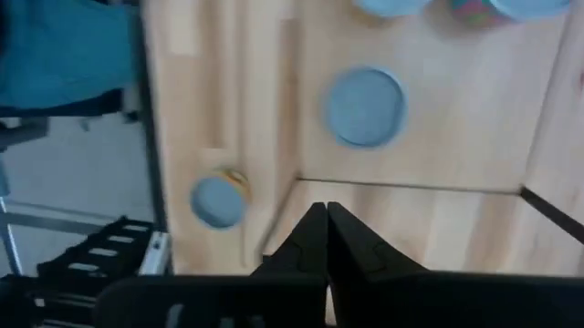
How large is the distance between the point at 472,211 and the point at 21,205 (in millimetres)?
1727

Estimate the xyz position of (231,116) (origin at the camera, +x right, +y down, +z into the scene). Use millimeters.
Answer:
(-70, -54, 321)

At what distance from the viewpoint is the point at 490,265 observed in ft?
1.116

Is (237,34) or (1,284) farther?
(1,284)

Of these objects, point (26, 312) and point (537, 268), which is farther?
point (26, 312)

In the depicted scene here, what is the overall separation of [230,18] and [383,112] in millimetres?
175

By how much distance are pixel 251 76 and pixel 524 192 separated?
306mm

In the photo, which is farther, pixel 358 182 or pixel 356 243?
pixel 358 182

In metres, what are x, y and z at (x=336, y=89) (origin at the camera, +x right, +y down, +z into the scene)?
(0.040, -0.075, 0.294)

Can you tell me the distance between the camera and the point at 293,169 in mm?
332

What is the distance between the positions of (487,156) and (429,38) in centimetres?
13.2

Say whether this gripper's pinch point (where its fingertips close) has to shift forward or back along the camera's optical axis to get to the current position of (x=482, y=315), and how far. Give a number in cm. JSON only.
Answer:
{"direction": "back", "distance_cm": 7.4}

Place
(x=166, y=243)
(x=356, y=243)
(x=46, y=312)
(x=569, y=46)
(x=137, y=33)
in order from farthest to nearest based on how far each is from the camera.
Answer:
(x=46, y=312)
(x=166, y=243)
(x=137, y=33)
(x=569, y=46)
(x=356, y=243)

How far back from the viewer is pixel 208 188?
1.101 ft

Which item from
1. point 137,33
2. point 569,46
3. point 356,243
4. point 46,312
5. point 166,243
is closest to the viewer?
point 356,243

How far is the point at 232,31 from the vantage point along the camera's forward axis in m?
0.291

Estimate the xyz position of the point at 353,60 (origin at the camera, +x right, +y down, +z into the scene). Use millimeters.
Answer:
(55, -100, 282)

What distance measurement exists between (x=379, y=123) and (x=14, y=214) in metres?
1.732

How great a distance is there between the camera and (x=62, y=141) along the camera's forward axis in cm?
115.3

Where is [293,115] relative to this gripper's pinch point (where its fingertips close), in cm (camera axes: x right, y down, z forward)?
(-1.3, -7.1, 20.2)

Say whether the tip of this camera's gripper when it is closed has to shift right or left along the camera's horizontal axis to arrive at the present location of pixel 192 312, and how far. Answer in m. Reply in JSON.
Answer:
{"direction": "left", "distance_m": 0.023}

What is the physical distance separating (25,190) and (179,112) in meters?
1.420

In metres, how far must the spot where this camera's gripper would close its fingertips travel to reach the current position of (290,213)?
0.247

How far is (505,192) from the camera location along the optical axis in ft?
1.012

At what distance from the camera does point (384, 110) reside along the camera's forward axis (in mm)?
292

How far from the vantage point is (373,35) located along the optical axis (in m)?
0.271

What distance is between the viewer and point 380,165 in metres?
0.317
